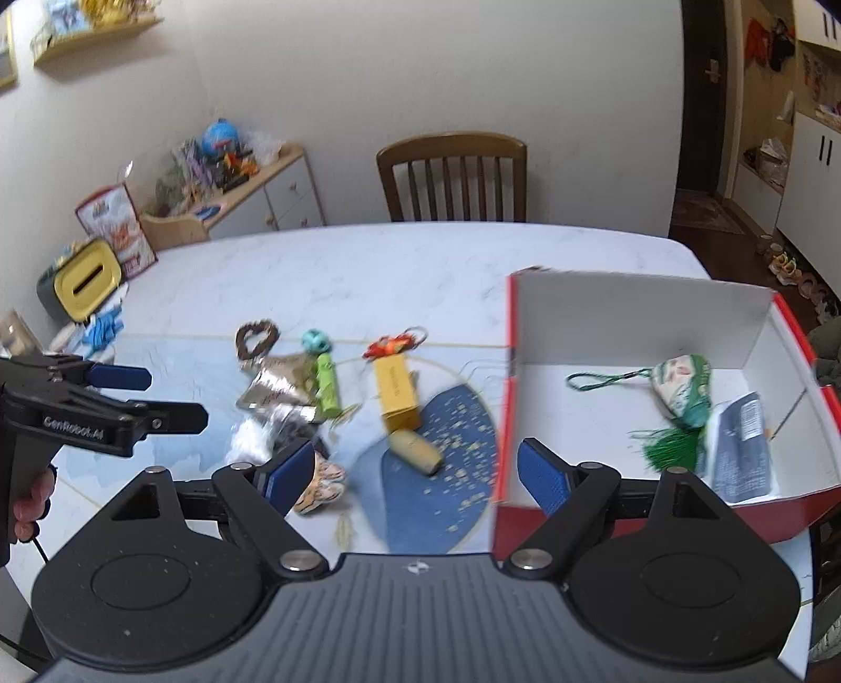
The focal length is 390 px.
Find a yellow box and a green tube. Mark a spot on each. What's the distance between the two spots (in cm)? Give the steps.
Yellow box: at (401, 413), depth ~ 33.9 cm
Green tube: at (328, 387), depth ~ 39.2 cm
Difference in the image plane ~ 7.8 cm
Depth difference = 39.2 - 33.9 = 5.3 cm
Distance = sqrt(difference in the image plane**2 + depth difference**2) = sqrt(7.8**2 + 5.3**2) = 9.4 cm
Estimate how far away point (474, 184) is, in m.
1.156
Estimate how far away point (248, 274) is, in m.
0.636
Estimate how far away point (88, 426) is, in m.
0.131
